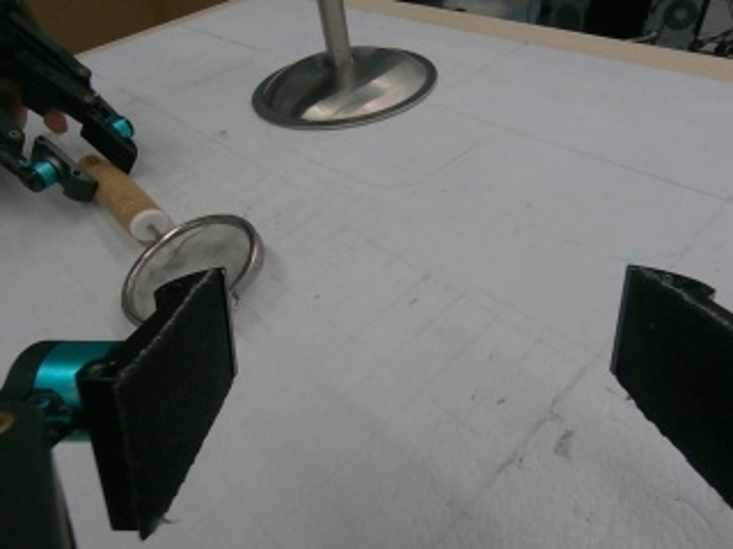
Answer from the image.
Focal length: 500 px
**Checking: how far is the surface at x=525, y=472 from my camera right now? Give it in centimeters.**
Around 16.0 centimeters.

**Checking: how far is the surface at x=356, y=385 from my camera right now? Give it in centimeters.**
Around 19.3 centimeters.

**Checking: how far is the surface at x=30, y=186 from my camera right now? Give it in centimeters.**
Around 28.0 centimeters.

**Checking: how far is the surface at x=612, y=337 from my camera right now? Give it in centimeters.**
Around 19.3 centimeters.

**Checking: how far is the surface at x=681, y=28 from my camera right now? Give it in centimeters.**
Around 138.3 centimeters.

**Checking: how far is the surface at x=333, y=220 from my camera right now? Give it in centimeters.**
Around 27.0 centimeters.

